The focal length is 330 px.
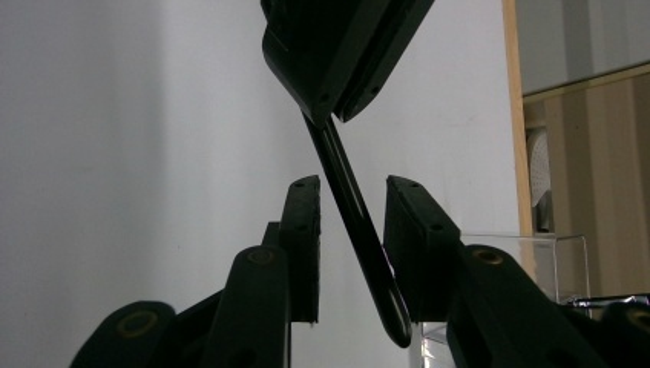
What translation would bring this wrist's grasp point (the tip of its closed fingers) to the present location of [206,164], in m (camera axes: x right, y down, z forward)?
(-0.071, -0.016, 0.063)

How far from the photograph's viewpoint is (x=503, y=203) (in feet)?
1.25

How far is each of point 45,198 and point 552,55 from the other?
1.56 meters

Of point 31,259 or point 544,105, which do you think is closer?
point 31,259

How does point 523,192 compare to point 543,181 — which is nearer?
point 523,192

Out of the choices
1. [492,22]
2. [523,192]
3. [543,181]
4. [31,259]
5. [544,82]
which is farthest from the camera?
[543,181]

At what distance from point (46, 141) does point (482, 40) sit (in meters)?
0.41

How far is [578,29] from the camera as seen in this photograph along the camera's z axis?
1.19m

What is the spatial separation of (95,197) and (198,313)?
114 millimetres

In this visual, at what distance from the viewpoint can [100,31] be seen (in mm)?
150

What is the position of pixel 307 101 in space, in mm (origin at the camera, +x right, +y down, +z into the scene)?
(-4, -19, 79)

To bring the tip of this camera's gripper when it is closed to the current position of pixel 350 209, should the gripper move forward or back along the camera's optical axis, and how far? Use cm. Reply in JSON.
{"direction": "back", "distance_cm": 2.3}

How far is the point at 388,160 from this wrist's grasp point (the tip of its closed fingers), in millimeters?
161

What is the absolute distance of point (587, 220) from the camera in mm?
1205

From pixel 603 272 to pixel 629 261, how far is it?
0.08 metres

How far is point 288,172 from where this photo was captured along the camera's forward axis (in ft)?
0.68

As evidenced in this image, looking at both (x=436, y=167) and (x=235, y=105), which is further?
(x=436, y=167)

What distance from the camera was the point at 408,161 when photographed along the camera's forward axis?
0.28 meters

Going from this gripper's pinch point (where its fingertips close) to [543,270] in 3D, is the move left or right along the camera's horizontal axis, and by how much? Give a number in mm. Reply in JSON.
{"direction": "right", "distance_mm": 126}

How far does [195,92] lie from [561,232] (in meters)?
1.49

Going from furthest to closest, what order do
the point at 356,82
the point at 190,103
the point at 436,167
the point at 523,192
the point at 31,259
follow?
the point at 523,192, the point at 436,167, the point at 190,103, the point at 31,259, the point at 356,82

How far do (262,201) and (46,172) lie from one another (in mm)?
99

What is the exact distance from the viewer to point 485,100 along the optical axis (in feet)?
1.22

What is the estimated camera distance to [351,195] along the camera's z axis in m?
0.09

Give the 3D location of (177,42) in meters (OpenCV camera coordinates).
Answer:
(-0.076, -0.073, 0.170)

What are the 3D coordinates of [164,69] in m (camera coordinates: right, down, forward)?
(-0.080, -0.057, 0.166)

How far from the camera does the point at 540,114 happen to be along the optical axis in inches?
59.66
